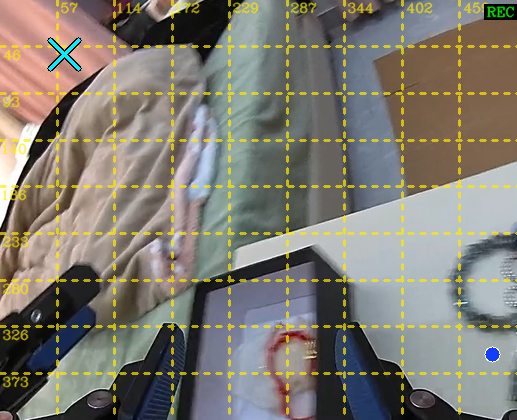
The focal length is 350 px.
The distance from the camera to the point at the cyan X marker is 1603 mm.
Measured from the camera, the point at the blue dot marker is 153 mm away.
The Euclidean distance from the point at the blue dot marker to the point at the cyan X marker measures 2112 mm.
